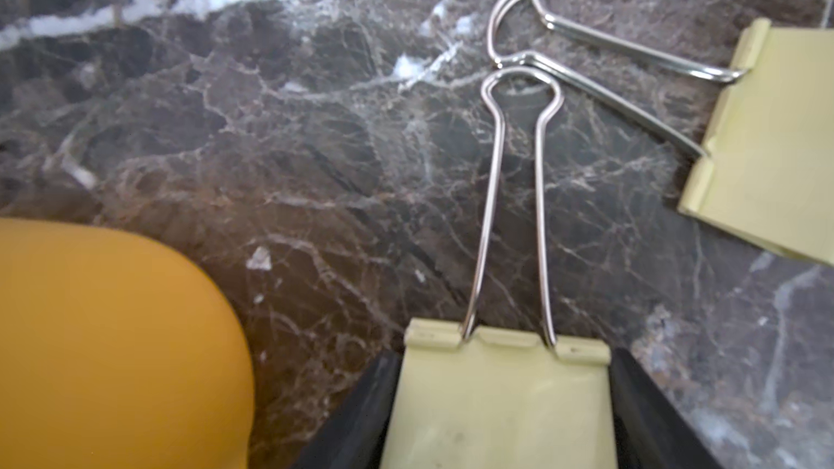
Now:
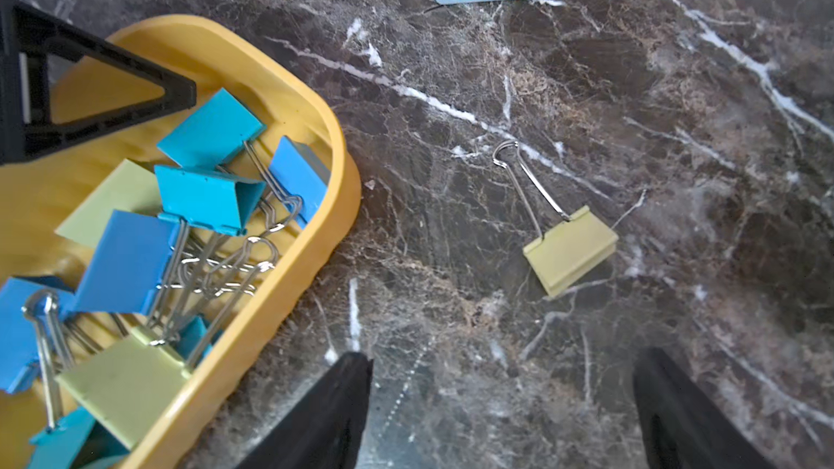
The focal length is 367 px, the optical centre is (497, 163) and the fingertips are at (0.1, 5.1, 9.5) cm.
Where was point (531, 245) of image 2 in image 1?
[698, 180]
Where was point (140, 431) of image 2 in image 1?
out of view
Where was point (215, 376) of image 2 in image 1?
out of view
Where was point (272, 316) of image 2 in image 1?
out of view
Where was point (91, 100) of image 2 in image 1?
out of view
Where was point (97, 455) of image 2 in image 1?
out of view
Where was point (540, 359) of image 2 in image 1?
[804, 387]
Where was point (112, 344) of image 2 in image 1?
out of view
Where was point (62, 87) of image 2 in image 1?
out of view
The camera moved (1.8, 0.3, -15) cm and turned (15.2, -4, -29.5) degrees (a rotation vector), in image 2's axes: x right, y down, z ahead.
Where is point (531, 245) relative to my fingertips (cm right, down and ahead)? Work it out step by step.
In image 1: (698, 180)
Lens distortion: small
With the camera's turn undone = (698, 180) rotated by (-15.2, 4, 29.5) degrees = (686, 400)
Disparity in x = 686 − 531 = 155 px
Pixels from centre = 686 − 497 = 189 px
Depth = (focal length × move right − pixels from centre × move ahead) ÷ disparity = (367 × 1.8 − 189 × (-15)) ÷ 155 = (660.6 − (-2835)) ÷ 155 = 3495.6 ÷ 155 = 22.6 cm
Right of the camera ≈ 2.1 cm
Down from the camera ≈ 4.7 cm
Offset = (right, down, depth) − fingertips = (2.1, 4.7, 22.6) − (0.1, 5.1, 9.5) = (2.0, -0.4, 13.1) cm
Would the fingertips close on that exact spot? no
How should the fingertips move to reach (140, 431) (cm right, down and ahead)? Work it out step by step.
In image 1: out of view, so can't triangulate
Depth ≈ 17.5 cm
Right of the camera ≈ -17.1 cm
Down from the camera ≈ 12.0 cm
Offset = (right, down, depth) − fingertips = (-17.1, 12.0, 17.5) − (0.1, 5.1, 9.5) = (-17.2, 6.9, 8.0) cm
Would the fingertips close on that exact spot? no
